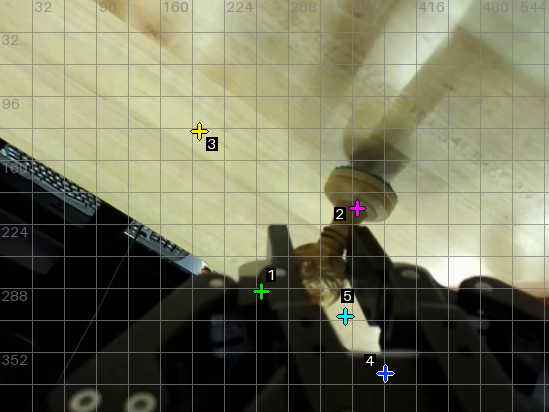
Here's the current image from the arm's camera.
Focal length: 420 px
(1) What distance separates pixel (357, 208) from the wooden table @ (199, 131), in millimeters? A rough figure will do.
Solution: 95 millimeters.
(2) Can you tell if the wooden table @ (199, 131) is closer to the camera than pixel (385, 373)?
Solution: Nope.
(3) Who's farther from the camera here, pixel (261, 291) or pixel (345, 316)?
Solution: Pixel (345, 316).
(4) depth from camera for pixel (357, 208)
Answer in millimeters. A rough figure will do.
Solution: 172 millimeters.
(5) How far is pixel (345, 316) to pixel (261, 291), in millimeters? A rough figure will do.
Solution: 215 millimeters.
